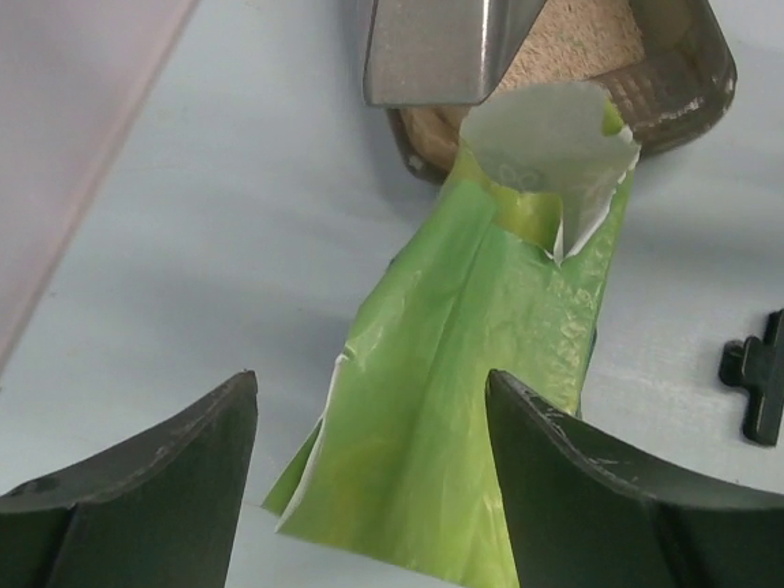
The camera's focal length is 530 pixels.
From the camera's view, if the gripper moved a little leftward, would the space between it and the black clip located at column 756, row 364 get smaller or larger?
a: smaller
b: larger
b: larger
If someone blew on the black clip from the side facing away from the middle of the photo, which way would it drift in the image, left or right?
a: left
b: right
a: left
